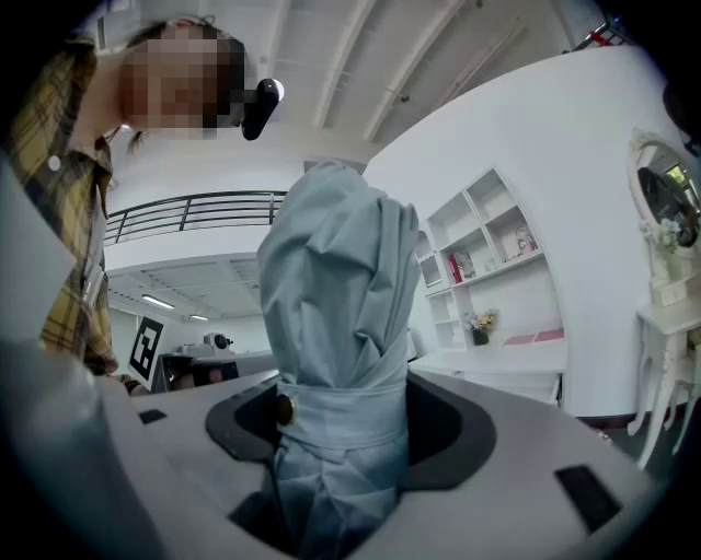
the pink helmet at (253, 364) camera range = not found
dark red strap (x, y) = dark red strap not found
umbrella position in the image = (335, 318)
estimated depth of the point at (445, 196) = 1.36 m
